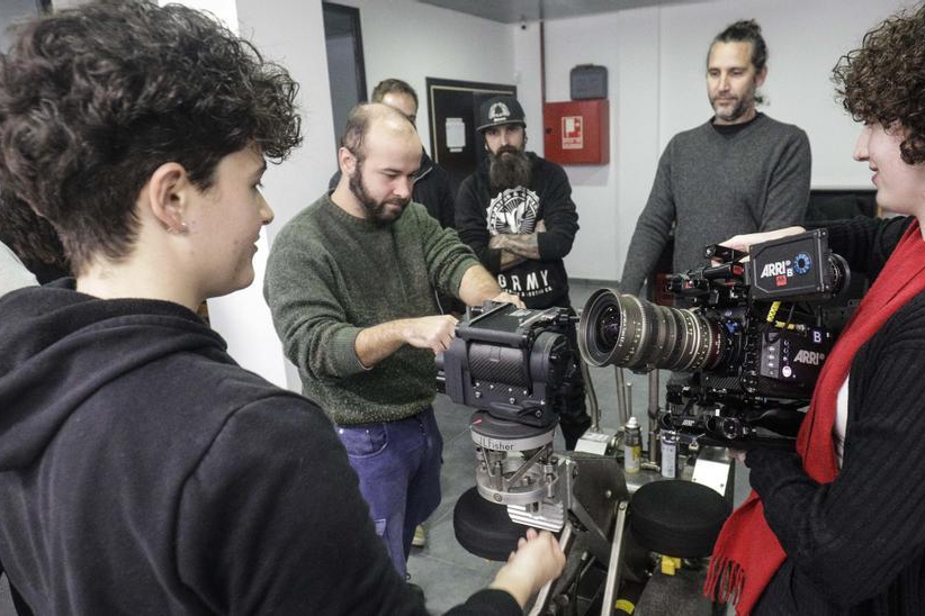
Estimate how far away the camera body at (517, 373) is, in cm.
117.3
